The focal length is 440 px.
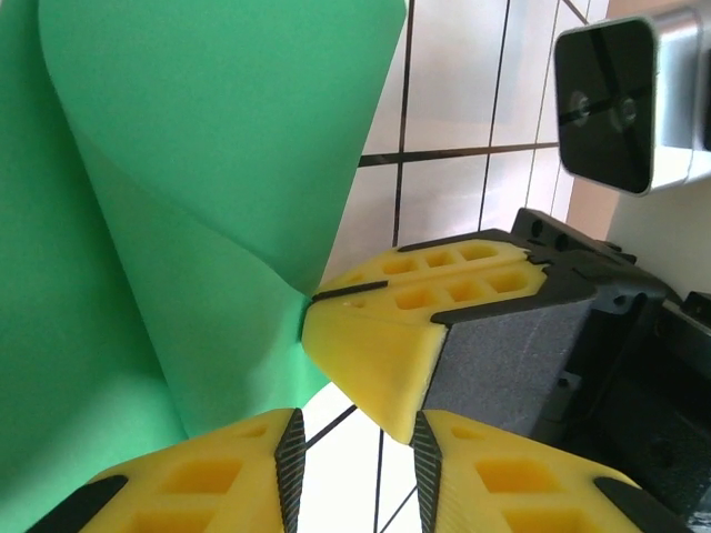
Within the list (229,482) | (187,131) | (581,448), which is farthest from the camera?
(581,448)

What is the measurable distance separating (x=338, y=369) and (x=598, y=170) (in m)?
0.089

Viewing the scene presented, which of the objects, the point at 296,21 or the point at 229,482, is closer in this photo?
the point at 229,482

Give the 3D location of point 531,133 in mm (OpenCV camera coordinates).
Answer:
(126, -96, 310)

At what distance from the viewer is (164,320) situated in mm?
96

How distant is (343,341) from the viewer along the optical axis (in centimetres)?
11.4

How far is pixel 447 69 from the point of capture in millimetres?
186

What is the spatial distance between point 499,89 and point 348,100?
0.140 meters

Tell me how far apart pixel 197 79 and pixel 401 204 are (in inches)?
4.01

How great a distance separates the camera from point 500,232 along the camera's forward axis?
14.4 centimetres

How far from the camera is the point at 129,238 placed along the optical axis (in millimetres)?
87

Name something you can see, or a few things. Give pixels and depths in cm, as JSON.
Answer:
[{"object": "paper", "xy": [200, 167], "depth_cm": 9.9}]

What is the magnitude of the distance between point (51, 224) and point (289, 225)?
6.2 centimetres

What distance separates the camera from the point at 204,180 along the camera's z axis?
0.332 ft

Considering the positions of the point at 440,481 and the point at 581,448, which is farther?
the point at 581,448

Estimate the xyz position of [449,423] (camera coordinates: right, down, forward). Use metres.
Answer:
(0.018, 0.029, 0.081)

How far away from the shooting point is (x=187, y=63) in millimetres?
91

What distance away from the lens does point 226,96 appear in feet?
0.330
